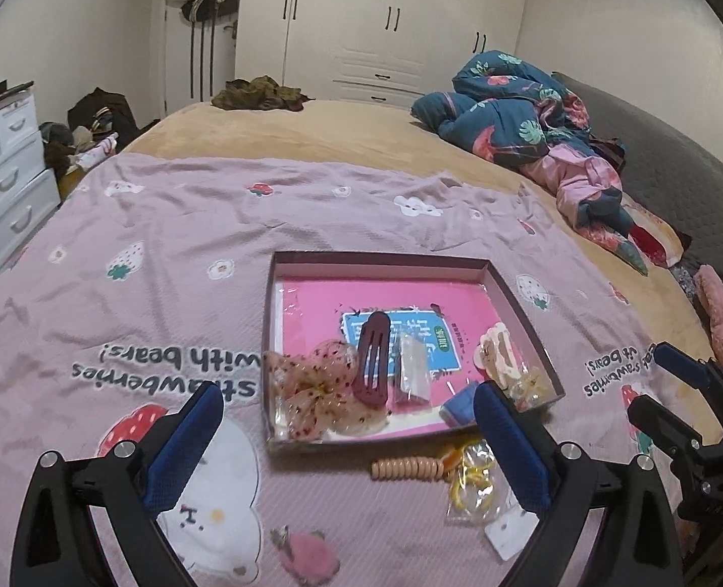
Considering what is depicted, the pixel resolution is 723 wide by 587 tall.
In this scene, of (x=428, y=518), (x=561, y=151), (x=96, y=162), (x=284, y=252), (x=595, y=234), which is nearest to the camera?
(x=428, y=518)

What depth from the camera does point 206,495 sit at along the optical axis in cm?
18.0

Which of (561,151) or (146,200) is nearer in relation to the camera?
(146,200)

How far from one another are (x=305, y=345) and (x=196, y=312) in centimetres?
12.6

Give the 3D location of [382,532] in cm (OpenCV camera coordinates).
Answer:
(1.9, 18.5, 18.9)

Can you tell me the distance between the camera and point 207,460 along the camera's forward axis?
204 millimetres

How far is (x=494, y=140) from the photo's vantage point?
993mm

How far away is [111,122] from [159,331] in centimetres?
201.6

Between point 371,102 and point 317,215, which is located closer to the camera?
point 317,215

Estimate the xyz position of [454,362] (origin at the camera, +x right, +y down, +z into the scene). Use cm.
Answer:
(10.3, 7.5, 32.9)

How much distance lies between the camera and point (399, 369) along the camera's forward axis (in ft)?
0.956

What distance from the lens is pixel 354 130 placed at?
981 millimetres

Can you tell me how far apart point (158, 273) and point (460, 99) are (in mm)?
1304

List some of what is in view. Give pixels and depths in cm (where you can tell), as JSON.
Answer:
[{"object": "clear packet", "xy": [413, 363]}, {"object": "lace bow", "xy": [319, 388]}, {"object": "shallow pink tray", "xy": [377, 262], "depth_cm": 39.4}, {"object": "maroon hair clip", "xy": [372, 358], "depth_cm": 30.6}, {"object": "peach coil hair tie", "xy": [405, 469]}]

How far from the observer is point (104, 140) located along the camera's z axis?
3.588 feet

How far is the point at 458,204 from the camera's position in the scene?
611 millimetres

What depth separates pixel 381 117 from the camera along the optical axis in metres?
1.247

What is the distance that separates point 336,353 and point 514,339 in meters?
0.239
